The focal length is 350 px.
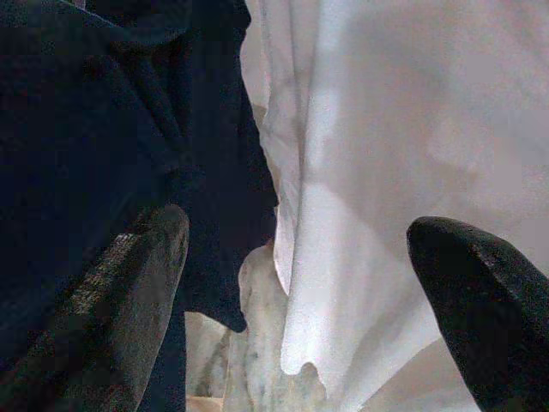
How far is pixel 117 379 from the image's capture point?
0.206 feet

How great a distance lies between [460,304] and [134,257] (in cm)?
7.2

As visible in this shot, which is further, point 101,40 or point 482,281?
point 101,40

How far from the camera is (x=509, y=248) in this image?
0.072 metres

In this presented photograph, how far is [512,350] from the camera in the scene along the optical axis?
0.064 metres

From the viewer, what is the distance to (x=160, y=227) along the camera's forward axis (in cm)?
7.9

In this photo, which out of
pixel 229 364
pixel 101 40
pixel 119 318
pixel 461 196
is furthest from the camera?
pixel 229 364

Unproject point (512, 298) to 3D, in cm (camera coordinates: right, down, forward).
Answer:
(4.3, 1.7, 6.3)

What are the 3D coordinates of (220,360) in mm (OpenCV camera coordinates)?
(-125, 333, 745)

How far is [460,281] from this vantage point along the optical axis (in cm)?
7.8

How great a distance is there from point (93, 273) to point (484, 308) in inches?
3.05

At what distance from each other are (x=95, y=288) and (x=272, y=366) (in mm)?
740

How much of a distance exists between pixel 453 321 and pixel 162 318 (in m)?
0.068

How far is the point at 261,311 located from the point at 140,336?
0.758m

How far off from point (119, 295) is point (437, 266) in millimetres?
73

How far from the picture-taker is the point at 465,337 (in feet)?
0.252

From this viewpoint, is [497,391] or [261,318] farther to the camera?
[261,318]

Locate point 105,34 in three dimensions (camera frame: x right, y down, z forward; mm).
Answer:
(-60, -60, 121)

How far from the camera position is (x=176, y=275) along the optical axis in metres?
0.089

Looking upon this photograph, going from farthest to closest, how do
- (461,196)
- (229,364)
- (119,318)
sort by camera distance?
(229,364) → (461,196) → (119,318)

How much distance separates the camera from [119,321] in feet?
0.201

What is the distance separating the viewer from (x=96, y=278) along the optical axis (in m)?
0.064

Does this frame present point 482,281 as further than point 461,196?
No
